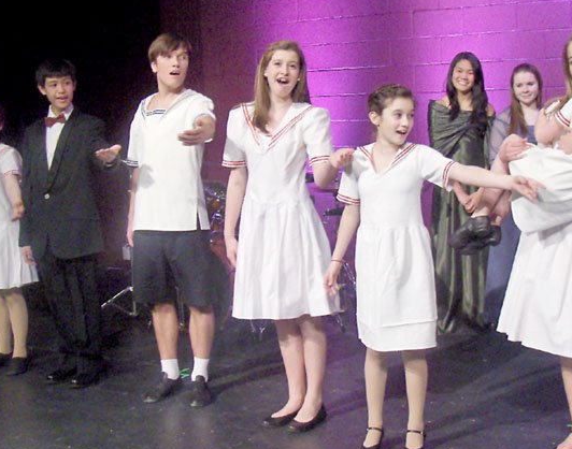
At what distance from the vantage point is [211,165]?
6423mm

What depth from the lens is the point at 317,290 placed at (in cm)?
323

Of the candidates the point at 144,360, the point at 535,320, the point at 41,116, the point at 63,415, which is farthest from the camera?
the point at 41,116

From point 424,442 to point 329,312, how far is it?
55 centimetres

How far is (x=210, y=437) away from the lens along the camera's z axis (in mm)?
3226

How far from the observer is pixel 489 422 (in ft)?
10.6

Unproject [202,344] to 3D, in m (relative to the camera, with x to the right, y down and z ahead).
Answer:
(-0.34, 0.49, 3.72)

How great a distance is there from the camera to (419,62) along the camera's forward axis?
18.4ft

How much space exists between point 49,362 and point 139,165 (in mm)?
1304

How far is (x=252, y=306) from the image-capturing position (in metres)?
3.27

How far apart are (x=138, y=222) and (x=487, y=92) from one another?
2.63 m

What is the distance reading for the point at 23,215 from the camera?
13.4 feet

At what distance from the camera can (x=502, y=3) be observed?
5.29m

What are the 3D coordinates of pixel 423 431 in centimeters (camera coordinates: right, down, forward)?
(45, 67, 294)

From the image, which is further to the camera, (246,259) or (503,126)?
(503,126)

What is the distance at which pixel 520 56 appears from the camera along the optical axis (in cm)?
527

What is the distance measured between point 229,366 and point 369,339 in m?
1.44

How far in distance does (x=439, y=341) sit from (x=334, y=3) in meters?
2.45

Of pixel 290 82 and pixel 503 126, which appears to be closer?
pixel 290 82

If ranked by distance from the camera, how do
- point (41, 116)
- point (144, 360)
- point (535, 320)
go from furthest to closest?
point (41, 116) > point (144, 360) > point (535, 320)

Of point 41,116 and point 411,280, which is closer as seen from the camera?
point 411,280

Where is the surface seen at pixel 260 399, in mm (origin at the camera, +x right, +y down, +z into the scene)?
(-102, 709, 3678)

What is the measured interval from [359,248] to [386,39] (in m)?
3.04
